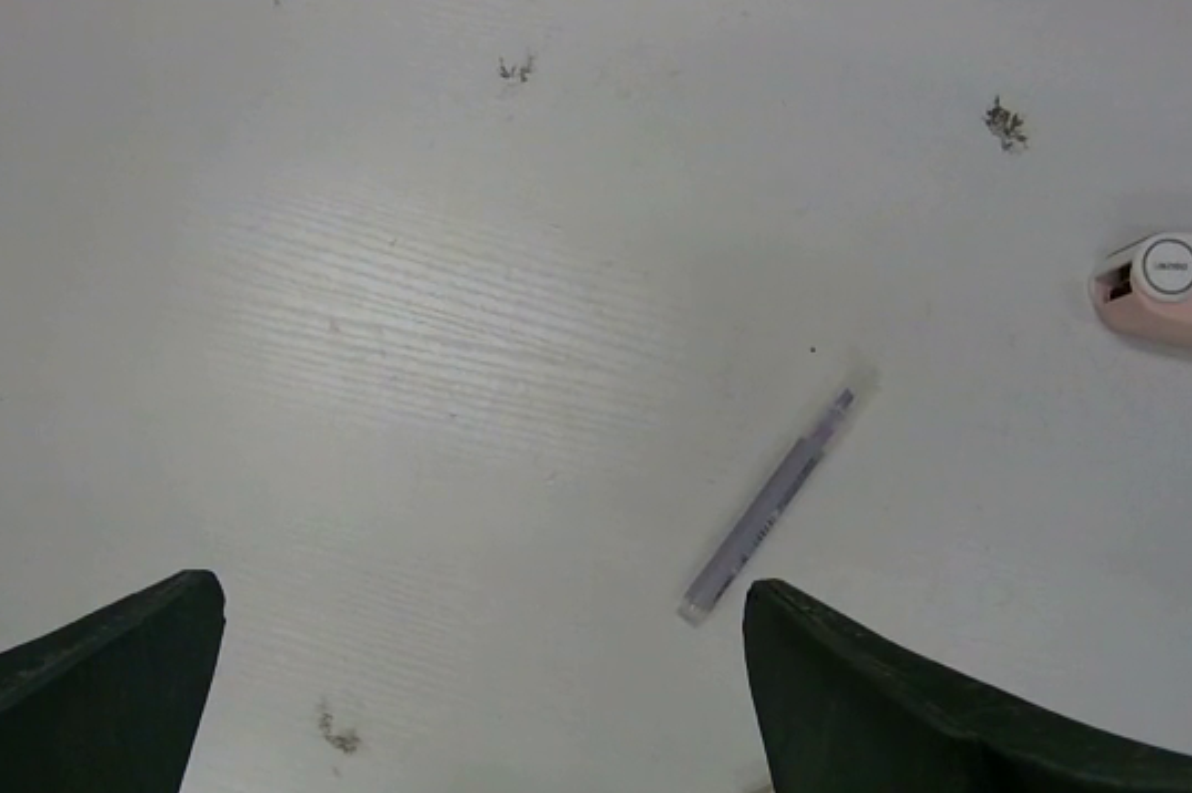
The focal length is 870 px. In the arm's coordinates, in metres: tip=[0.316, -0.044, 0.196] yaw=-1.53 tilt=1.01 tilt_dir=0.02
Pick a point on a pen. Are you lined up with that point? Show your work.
Pen: at (767, 506)
Going straight down, the gripper lands at: (483, 598)
Gap right in the image ≈ 0.107 m
Gap up in the image ≈ 0.035 m
Image right, in the arm's axes = (cos(yaw), sin(yaw)) = (cos(-1.53), sin(-1.53)) = (0.041, -0.999)
Image up, in the arm's axes = (-sin(yaw), cos(yaw)) = (0.999, 0.041)
Move = gap right · image right + gap up · image up = 0.107 · (0.041, -0.999) + 0.035 · (0.999, 0.041) = (0.039, -0.105) m
Goal = tip + move = (0.316, -0.044) + (0.039, -0.105) = (0.355, -0.149) m
Distance to move = √(0.039² + (-0.105)²) = 0.112 m
Lined up (within 0.02 m)? 0.112 ≥ 0.02, so no
